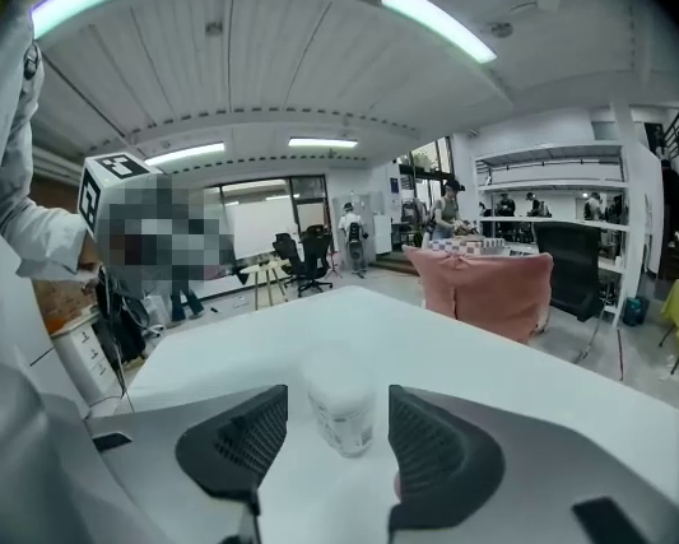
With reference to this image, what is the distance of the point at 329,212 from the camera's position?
560.1 cm

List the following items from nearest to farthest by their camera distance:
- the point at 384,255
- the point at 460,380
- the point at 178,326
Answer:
the point at 460,380 → the point at 178,326 → the point at 384,255

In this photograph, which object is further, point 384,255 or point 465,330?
point 384,255

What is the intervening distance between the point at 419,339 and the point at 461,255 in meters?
0.52

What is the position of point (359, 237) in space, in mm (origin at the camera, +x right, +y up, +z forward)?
(476, 805, 4514)

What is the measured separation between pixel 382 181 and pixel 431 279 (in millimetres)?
5916

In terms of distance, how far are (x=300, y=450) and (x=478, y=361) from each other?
0.863 feet

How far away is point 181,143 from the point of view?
259.7cm

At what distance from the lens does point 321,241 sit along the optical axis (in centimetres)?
326.2

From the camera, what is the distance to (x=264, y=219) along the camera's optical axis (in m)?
5.07

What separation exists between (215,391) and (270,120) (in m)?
3.54

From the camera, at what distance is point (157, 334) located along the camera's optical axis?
248.3cm

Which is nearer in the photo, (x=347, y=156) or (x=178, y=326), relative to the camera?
(x=178, y=326)

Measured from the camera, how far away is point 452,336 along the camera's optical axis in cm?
29.7

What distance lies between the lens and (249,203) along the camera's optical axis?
15.918ft

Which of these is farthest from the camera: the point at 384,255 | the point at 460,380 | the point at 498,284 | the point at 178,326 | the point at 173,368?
the point at 384,255

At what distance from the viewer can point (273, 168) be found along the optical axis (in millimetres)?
4723

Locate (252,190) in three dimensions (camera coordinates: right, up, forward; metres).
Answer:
(-2.303, 2.240, 4.831)

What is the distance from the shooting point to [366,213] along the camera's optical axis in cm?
547.9

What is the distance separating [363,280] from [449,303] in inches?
136.88

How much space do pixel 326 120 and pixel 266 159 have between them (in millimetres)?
2303

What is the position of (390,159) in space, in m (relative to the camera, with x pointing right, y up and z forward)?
(1.345, 2.984, 4.781)

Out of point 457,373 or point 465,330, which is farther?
point 465,330
